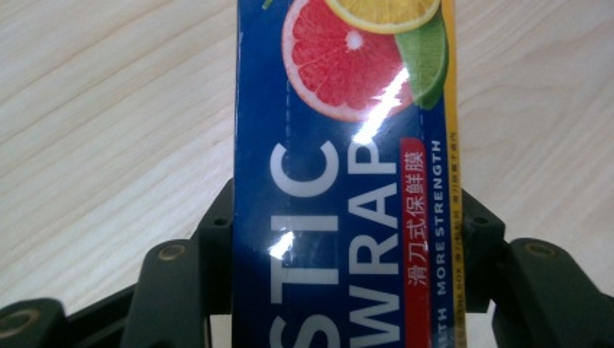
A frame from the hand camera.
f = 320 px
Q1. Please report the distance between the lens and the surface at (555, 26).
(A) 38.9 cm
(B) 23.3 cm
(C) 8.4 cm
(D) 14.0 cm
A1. D

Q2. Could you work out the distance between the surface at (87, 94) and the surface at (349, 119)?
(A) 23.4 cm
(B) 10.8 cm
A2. B

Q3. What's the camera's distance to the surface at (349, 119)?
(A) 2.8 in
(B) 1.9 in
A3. A

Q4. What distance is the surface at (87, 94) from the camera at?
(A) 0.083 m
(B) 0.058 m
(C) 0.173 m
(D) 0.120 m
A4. D

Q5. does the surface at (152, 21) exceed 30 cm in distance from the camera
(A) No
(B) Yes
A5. A

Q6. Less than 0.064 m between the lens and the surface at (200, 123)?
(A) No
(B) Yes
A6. A

